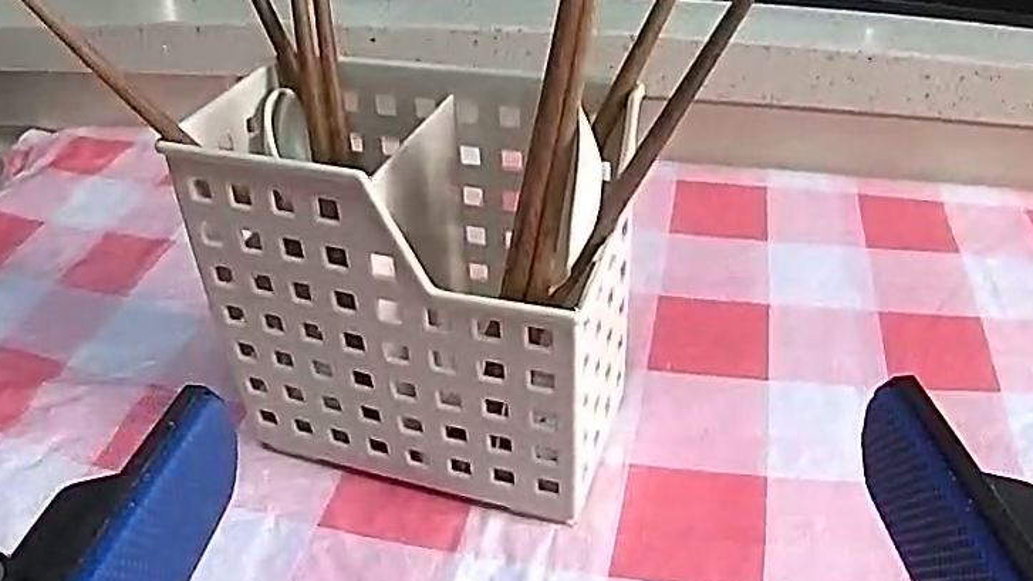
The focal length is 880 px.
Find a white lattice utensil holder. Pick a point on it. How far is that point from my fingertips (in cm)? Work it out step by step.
Where the fingertips would meet: pixel (559, 409), depth: about 12.9 cm
White lattice utensil holder: pixel (377, 345), depth: about 29.1 cm
Forward = object depth - fingertip depth = 29.1 - 12.9 = 16.2 cm
Right of the fingertips: about -6.1 cm
Down from the fingertips: about 2.4 cm
Distance = sqrt(forward^2 + right^2 + down^2) = sqrt(16.2^2 + (-6.1)^2 + 2.4^2) = 17.5 cm
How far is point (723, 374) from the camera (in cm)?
38.6
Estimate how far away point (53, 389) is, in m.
0.371
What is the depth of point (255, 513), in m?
0.316
